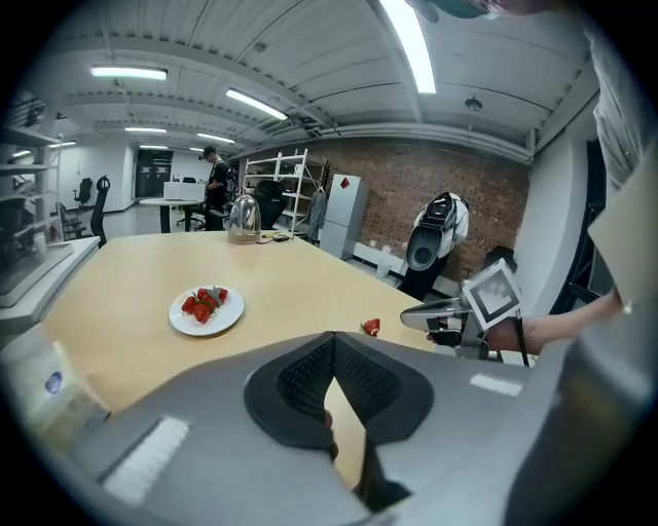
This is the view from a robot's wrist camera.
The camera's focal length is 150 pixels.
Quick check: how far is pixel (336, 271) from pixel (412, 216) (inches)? 96.1 inches.
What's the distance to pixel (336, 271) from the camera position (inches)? 23.2 inches.
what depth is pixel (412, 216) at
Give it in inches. 96.3 inches.
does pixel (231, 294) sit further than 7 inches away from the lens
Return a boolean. True
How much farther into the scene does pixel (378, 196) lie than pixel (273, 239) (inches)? 76.6 inches.
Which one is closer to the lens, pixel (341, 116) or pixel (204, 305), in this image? Pixel (204, 305).
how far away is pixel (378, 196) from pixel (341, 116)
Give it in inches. 75.1 inches.
